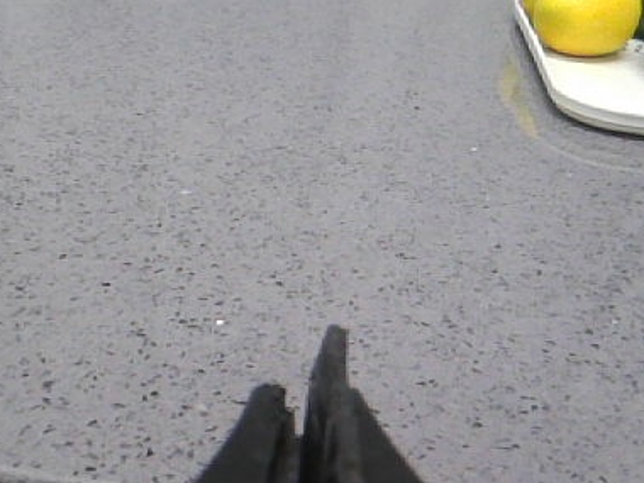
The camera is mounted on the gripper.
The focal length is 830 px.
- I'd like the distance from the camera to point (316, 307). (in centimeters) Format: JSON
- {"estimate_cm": 25.8}
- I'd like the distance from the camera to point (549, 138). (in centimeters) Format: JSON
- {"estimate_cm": 41.9}
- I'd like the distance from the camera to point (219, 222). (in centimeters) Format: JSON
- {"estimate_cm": 29.8}
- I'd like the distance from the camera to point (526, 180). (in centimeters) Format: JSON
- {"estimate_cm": 36.7}
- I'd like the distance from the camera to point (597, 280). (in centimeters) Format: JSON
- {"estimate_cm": 29.6}
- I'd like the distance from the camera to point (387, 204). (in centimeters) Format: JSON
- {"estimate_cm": 32.9}
